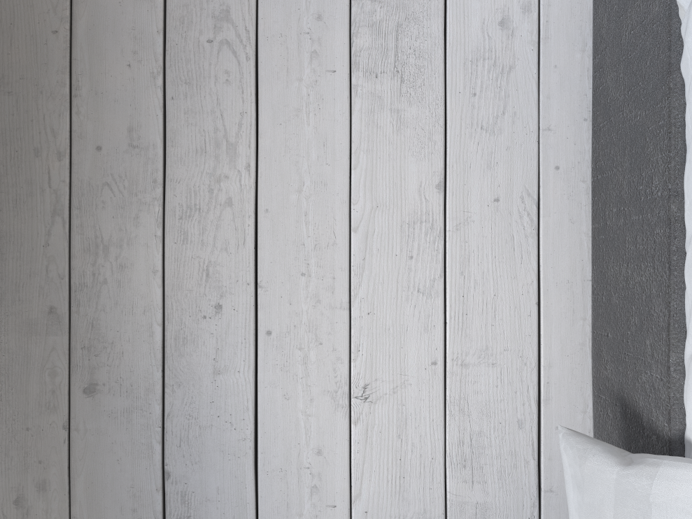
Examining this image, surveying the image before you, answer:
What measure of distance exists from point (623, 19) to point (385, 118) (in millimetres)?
419

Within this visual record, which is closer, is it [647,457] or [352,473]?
[647,457]

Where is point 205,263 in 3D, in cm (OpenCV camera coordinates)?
(-26, 1, 115)

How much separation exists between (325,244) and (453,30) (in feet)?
1.51

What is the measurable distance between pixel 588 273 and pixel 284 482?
2.23 feet

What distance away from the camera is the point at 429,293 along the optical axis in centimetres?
114

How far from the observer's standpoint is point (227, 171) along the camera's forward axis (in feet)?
3.76

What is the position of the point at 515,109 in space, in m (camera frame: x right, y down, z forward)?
(0.31, -0.28, 1.14)

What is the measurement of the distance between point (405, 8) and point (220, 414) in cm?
82

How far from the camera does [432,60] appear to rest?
1.14 meters

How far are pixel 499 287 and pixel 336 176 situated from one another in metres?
0.36

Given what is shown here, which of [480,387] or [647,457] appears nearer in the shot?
[647,457]

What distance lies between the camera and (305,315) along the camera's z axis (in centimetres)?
114

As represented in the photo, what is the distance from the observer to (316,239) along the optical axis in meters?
1.14

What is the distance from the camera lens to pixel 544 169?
1143mm

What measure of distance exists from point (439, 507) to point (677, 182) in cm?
70

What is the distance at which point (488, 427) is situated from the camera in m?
1.14

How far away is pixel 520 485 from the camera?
114 cm

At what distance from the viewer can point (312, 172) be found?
3.76 feet

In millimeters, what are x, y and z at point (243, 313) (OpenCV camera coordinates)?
(-190, 100, 1145)
